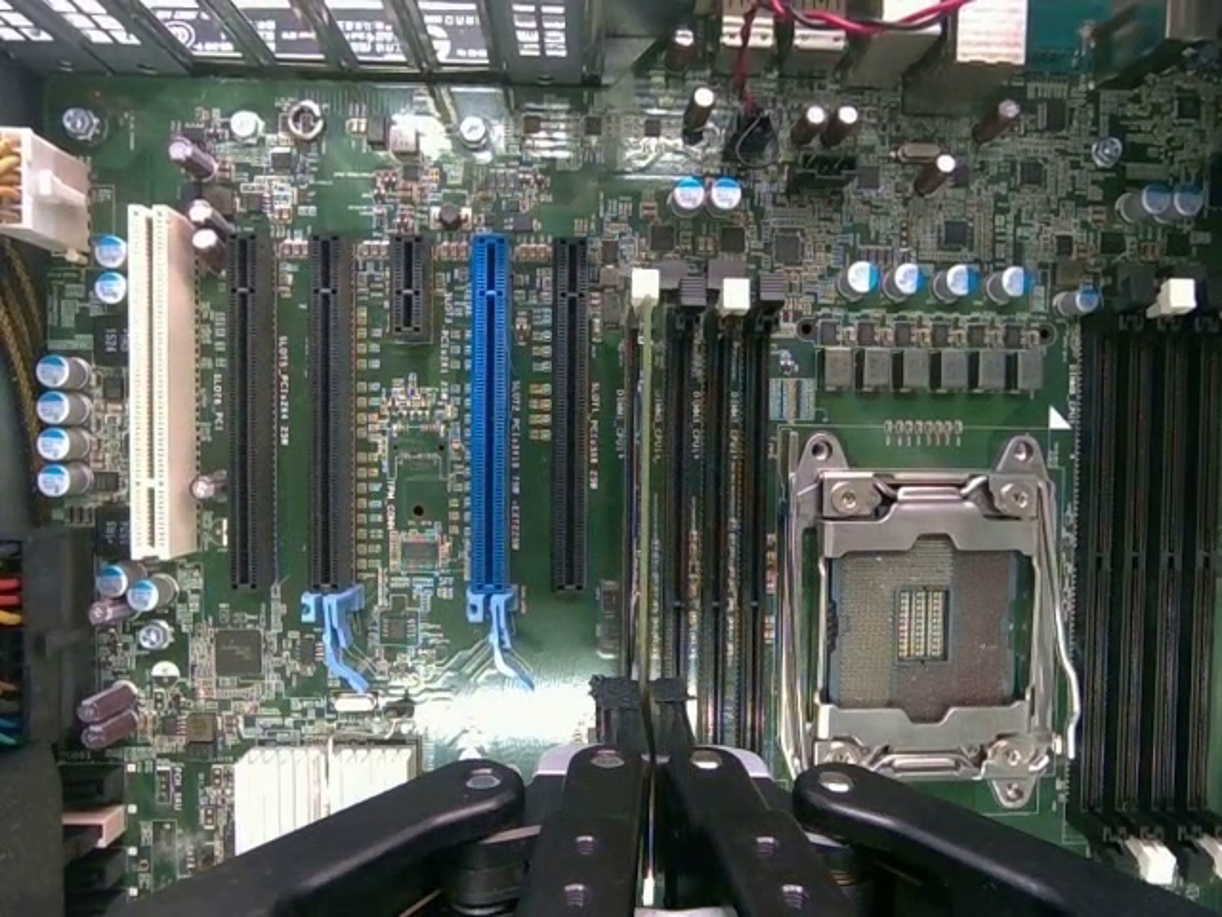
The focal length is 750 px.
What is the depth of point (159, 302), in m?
0.18
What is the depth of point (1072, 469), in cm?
20.7
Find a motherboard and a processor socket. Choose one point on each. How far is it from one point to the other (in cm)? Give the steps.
Motherboard: pixel (489, 400), depth ≈ 19.4 cm
Processor socket: pixel (927, 648), depth ≈ 20.4 cm
Gap across the image ≈ 13.5 cm
Depth gap = 20.4 - 19.4 = 1.0 cm
Distance = sqrt(gap across the image^2 + depth gap^2) = sqrt(13.5^2 + 1.0^2) = 13.5 cm
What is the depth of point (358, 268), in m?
0.20
